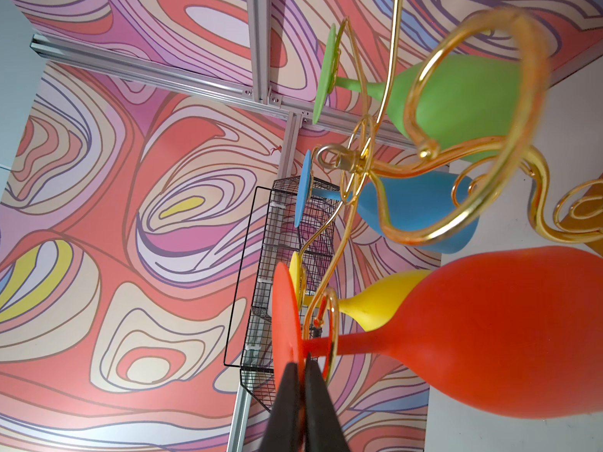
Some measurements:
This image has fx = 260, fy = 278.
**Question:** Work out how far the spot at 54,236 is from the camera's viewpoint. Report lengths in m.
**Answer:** 0.531 metres

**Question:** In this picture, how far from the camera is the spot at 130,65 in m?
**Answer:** 0.569 metres

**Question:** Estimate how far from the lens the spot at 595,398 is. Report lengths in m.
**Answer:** 0.113 metres

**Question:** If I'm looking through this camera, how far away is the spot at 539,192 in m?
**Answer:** 0.183 metres

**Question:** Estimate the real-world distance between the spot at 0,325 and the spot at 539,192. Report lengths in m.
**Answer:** 0.848 metres

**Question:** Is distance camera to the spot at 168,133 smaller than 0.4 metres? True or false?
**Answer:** False

